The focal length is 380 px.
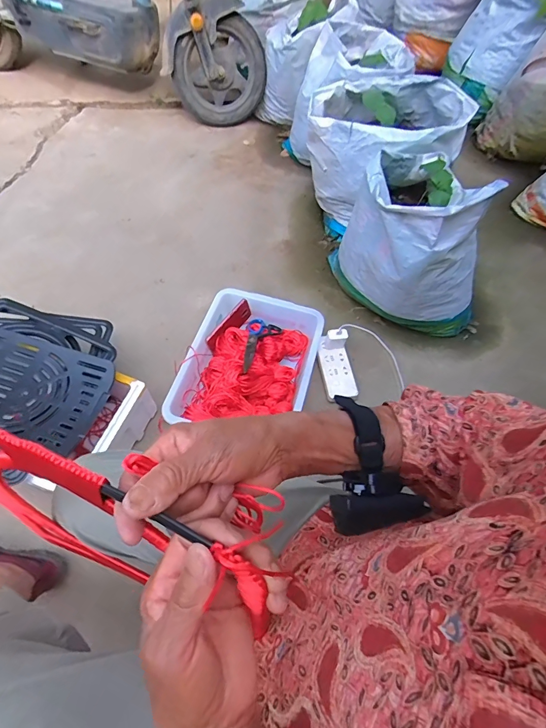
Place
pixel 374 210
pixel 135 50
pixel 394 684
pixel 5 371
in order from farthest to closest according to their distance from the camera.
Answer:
1. pixel 135 50
2. pixel 374 210
3. pixel 5 371
4. pixel 394 684

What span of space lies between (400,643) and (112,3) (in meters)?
2.09

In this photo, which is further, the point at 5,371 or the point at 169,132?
the point at 169,132

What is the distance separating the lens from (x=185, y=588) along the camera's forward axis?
215mm

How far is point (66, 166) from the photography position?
147.4cm

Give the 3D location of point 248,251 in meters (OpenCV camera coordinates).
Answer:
(-0.082, -0.378, 1.283)

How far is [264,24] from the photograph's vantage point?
1652 millimetres

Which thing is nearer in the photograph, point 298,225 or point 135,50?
point 298,225

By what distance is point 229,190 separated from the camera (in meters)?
1.50

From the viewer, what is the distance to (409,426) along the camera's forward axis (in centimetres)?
33.1

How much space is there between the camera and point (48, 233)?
49.24 inches

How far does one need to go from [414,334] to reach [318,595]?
36.49 inches

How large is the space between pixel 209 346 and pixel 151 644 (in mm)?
838

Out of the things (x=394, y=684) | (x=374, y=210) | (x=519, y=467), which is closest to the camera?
(x=394, y=684)

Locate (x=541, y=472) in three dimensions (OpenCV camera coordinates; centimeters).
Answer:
(18.7, 7.6, 26.7)

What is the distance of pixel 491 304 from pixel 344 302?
0.46 m

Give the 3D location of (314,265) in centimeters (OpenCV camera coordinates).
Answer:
(14.0, -32.9, 128.5)

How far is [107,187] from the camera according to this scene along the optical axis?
4.704 feet

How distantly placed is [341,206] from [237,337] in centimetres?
62.7

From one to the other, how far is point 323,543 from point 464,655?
20.9 cm

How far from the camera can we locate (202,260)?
124.0cm

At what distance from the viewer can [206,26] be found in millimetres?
1422

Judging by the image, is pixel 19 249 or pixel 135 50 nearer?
pixel 19 249
